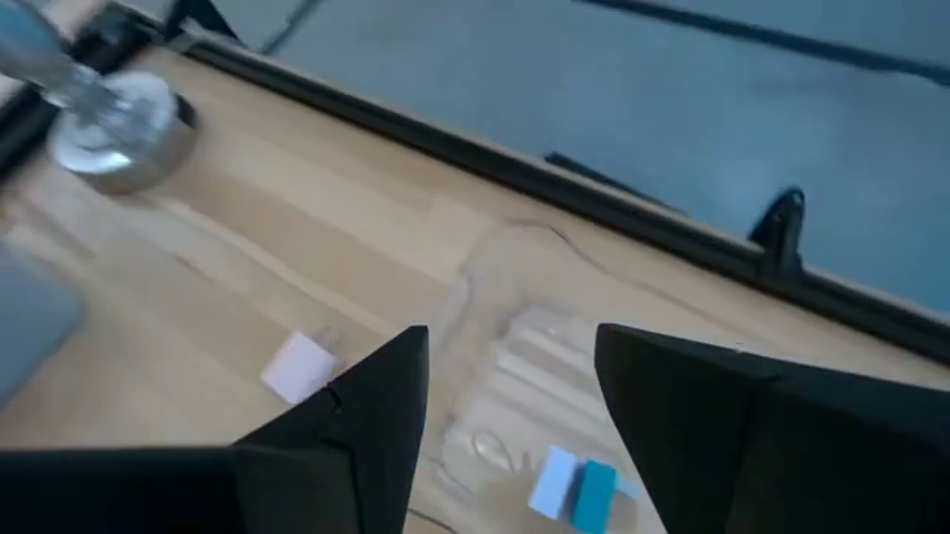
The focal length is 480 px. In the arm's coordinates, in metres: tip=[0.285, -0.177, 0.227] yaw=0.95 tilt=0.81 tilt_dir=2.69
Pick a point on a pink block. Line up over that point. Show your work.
Pink block: pixel (302, 364)
Going straight down, the gripper lands at: (547, 444)
Error right in the picture ≈ -0.171 m
Error up in the picture ≈ 0.053 m
Picture right, in the arm's axes = (cos(yaw), sin(yaw)) = (cos(0.95), sin(0.95)) = (0.582, 0.813)
Picture up, in the arm's axes = (-sin(yaw), cos(yaw)) = (-0.813, 0.582)
Move = error right · picture right + error up · picture up = -0.171 · (0.582, 0.813) + 0.053 · (-0.813, 0.582) = (-0.143, -0.108) m
Target = tip + move = (0.285, -0.177) + (-0.143, -0.108) = (0.142, -0.285) m
Length of the move = √((-0.143)² + (-0.108)²) = 0.179 m
Lined up before the move (within 0.02 m)? 0.179 ≥ 0.02, so no
